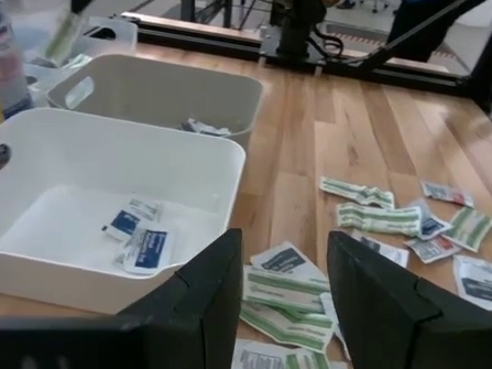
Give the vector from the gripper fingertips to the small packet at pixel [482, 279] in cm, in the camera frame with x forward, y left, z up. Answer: [21.0, -19.3, -6.1]
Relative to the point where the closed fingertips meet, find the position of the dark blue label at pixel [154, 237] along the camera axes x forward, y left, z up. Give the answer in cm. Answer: [19.0, 9.7, -2.0]
